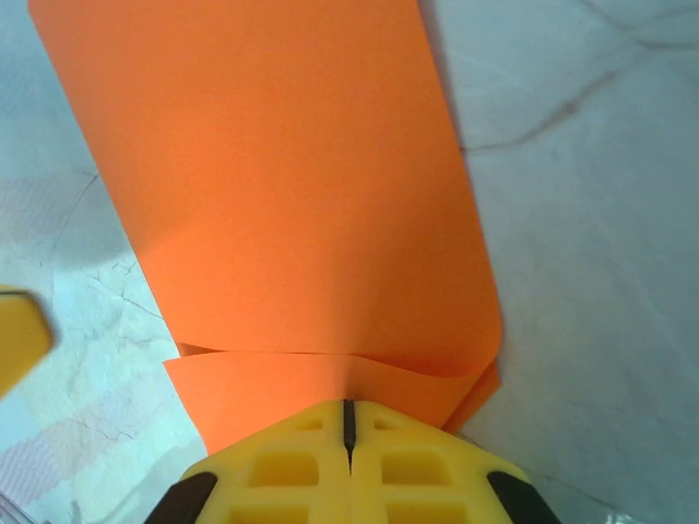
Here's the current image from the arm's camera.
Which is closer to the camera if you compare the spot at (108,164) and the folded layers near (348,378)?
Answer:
It looks like the folded layers near (348,378) is nearer.
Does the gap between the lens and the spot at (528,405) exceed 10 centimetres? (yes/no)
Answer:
no
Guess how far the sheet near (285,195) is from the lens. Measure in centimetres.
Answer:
8.4 centimetres or so.
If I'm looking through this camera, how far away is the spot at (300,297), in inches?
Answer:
Its depth is about 3.6 inches.
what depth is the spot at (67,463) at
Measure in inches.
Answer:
I'd estimate 10.4 inches.
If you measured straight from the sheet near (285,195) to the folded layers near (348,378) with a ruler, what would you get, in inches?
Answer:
Roughly 1.6 inches in a straight line.
